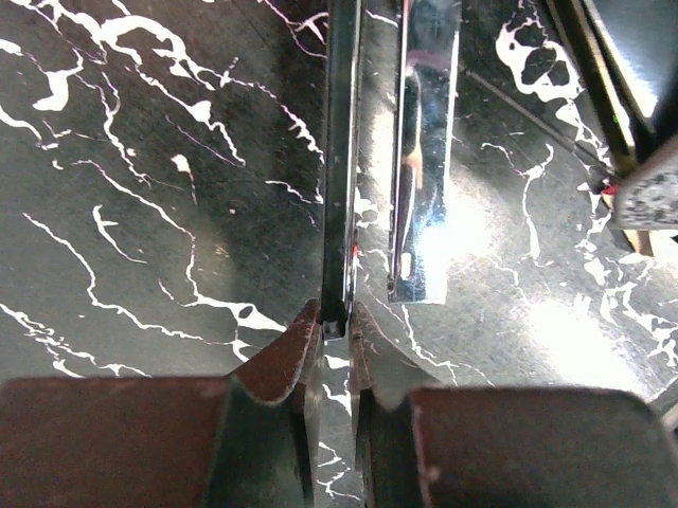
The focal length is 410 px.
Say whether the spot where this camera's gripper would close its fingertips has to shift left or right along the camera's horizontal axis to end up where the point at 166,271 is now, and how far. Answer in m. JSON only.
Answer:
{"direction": "left", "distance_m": 0.069}

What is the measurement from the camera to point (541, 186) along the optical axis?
0.596 feet

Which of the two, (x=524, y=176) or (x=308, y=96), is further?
(x=524, y=176)

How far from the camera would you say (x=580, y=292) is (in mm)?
199

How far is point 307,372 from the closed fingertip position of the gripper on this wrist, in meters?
0.058

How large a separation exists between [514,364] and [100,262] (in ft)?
0.635

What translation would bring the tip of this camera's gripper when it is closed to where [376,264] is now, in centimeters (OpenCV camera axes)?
(1.8, -1.7, 3.1)

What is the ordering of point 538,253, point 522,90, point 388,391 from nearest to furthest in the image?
point 388,391, point 522,90, point 538,253

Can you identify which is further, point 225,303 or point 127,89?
point 225,303

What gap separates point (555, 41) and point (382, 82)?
0.241 ft

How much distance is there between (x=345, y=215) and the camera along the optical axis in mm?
117

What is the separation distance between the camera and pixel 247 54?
151mm

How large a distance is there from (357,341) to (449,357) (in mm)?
105

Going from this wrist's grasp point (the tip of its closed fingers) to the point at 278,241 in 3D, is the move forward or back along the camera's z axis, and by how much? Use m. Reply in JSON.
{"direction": "forward", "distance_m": 0.022}

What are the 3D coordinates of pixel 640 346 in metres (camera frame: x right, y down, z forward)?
(0.157, 0.046, 0.213)

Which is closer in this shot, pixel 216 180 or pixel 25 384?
pixel 25 384

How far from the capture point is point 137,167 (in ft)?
0.511

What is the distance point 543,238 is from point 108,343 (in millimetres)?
197

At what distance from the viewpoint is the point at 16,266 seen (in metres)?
0.159

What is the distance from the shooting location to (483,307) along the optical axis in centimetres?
19.3

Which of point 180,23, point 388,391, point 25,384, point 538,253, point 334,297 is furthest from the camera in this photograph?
point 538,253

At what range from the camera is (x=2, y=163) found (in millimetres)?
149

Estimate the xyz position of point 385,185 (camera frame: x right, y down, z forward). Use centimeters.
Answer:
(1.8, -3.0, 17.1)

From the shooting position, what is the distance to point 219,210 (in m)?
0.164

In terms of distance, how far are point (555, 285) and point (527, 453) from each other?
0.188 m

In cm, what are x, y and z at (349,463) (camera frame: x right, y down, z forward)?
(0.4, 10.3, 20.6)

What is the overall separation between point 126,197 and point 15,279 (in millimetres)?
55
